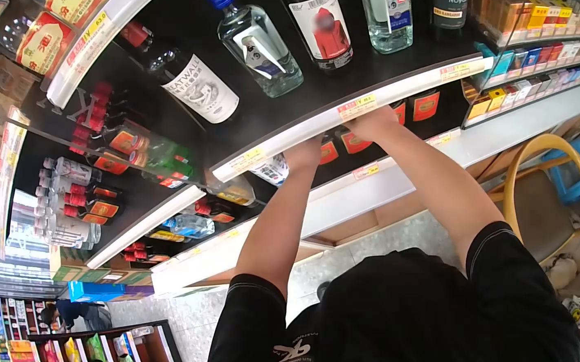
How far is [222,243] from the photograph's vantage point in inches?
28.68

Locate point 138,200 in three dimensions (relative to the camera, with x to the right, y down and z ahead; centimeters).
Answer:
(-39.9, 3.8, 57.1)

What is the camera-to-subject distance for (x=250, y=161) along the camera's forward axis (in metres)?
0.430

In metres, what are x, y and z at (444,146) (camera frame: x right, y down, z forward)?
(0.411, -0.107, 0.580)

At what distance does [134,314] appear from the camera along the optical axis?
1845 millimetres

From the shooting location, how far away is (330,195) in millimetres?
672

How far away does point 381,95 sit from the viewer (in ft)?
1.210

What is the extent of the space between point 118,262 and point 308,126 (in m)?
0.780

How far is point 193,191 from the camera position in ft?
1.495

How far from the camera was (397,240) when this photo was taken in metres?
1.274

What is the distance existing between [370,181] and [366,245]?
31.40 inches

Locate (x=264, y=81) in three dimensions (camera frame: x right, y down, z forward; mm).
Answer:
(-46, -168, 399)

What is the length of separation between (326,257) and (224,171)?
1.110 meters

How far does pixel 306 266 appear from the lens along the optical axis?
4.674 feet

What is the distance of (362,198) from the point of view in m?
0.638

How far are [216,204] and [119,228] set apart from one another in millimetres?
287

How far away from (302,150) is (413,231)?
1.056 meters
